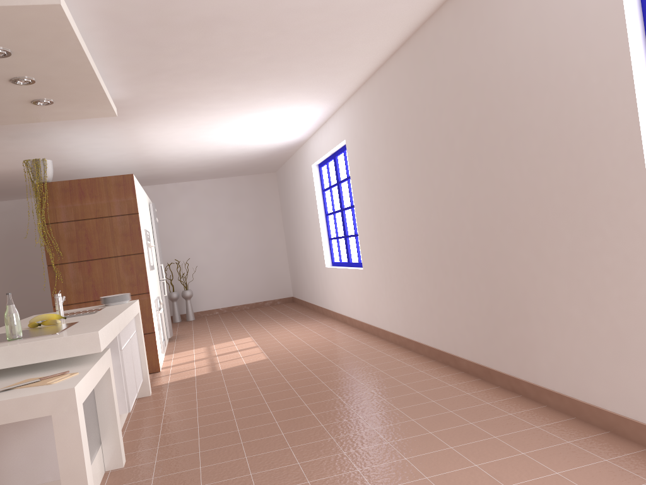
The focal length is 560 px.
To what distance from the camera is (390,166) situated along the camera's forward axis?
194 inches

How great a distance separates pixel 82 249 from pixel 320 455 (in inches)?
144

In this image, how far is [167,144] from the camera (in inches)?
269

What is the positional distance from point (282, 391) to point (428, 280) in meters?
1.43

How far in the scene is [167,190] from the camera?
1023cm

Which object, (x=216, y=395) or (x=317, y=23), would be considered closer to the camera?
(x=317, y=23)

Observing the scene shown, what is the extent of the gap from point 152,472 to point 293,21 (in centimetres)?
279

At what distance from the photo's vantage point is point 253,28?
362 centimetres

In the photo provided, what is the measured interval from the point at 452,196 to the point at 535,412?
5.00ft

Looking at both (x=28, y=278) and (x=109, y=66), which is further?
(x=28, y=278)

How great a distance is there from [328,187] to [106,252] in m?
3.06

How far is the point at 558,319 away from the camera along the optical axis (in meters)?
2.92

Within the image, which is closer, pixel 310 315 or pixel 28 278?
pixel 310 315

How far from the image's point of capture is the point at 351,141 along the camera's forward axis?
5.91m

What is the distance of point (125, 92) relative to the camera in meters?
4.58

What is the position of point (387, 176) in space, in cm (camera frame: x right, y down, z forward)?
(58, -59, 505)

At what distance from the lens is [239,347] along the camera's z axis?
6436 millimetres

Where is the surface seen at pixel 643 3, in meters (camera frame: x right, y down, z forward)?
(1.29, -0.96, 2.26)

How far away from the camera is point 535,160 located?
294 cm

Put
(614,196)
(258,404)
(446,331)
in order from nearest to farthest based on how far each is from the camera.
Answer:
(614,196)
(258,404)
(446,331)

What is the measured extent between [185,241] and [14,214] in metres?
2.88

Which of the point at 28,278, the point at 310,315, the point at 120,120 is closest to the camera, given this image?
the point at 120,120

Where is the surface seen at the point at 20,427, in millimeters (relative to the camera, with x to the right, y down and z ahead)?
(-1382, 846, 2557)
